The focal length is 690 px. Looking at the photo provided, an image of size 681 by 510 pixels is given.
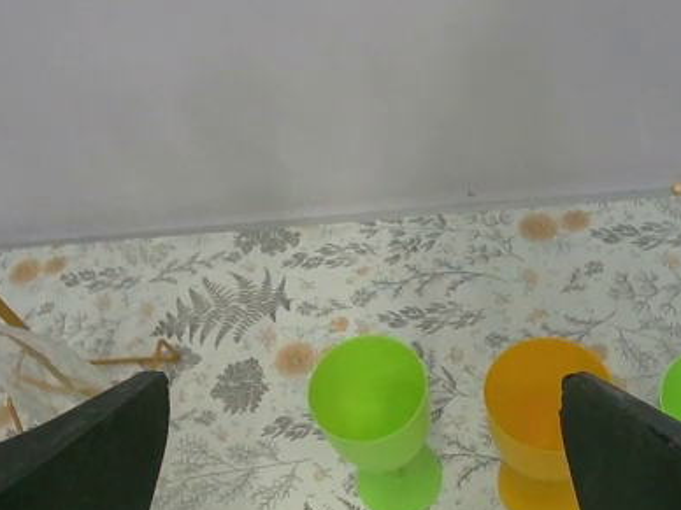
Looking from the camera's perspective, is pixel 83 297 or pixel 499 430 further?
pixel 83 297

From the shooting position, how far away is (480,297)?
69.1cm

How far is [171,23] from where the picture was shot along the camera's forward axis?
63.9 centimetres

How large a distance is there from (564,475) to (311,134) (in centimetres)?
42.9

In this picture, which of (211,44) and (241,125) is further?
(241,125)

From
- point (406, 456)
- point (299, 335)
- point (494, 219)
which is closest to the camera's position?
point (406, 456)

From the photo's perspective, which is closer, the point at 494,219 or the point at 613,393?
the point at 613,393

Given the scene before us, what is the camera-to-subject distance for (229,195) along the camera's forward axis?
80.6 centimetres

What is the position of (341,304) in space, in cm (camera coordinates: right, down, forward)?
(0.1, 5.2, 72.2)

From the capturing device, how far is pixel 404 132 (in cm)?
71.6

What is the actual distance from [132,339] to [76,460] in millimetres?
675

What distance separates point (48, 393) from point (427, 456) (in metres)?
0.314

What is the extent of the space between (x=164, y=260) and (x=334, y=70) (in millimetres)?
311

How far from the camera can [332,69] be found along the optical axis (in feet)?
2.169

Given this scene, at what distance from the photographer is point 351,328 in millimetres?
699

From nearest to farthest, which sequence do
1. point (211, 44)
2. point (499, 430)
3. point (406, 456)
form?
point (499, 430) < point (406, 456) < point (211, 44)

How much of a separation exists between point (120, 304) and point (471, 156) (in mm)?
424

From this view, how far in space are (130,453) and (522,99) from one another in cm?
61.5

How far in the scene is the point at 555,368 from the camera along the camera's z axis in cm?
46.4

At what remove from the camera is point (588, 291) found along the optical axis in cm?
66.8

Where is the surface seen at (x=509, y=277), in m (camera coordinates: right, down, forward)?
(0.173, 0.023, 0.697)

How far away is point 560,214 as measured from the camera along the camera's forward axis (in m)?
0.736

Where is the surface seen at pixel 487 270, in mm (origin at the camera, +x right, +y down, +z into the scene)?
(152, 17, 710)
